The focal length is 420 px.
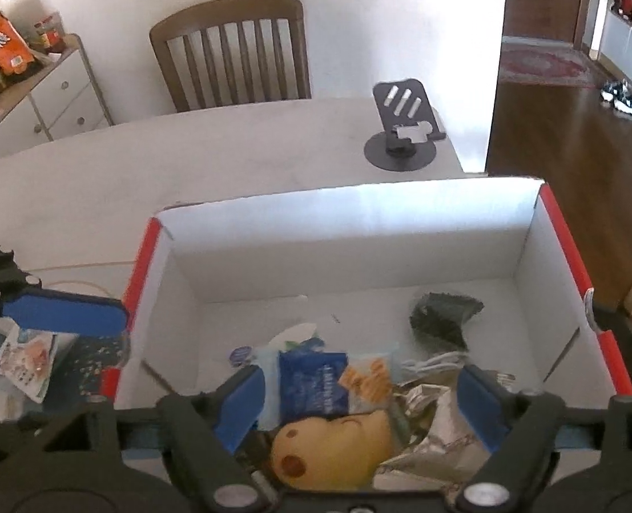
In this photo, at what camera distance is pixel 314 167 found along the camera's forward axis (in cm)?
47.3

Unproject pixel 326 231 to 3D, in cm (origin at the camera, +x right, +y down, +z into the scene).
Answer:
(0.7, -1.8, 30.1)

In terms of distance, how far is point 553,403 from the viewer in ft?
0.280

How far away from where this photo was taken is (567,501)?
4.6cm

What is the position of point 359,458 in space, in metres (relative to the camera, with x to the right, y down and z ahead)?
(0.022, 0.112, 0.217)

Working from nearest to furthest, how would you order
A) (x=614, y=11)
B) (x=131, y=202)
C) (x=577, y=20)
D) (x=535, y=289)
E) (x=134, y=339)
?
(x=134, y=339), (x=535, y=289), (x=131, y=202), (x=614, y=11), (x=577, y=20)

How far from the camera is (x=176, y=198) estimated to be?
1.558 feet

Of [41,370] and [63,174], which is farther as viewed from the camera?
[63,174]

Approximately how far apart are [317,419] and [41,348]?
29.2 centimetres

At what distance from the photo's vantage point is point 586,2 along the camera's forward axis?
6.619 ft

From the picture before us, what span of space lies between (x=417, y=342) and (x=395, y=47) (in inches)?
41.23

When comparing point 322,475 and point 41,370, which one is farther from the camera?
point 41,370

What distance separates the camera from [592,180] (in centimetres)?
146.6

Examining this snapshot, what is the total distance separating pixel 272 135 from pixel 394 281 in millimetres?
282

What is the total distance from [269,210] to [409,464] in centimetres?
18.4

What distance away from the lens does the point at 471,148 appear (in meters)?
1.340

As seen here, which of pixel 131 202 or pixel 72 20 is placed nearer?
pixel 131 202

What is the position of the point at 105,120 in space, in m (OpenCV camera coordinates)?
(-0.732, -0.470, 1.291)

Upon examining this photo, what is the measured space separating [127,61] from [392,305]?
1254 millimetres

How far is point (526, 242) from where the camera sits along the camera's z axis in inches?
11.72

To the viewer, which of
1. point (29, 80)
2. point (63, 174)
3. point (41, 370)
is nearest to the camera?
point (41, 370)

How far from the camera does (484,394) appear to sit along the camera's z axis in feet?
0.364

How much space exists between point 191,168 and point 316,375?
355 mm
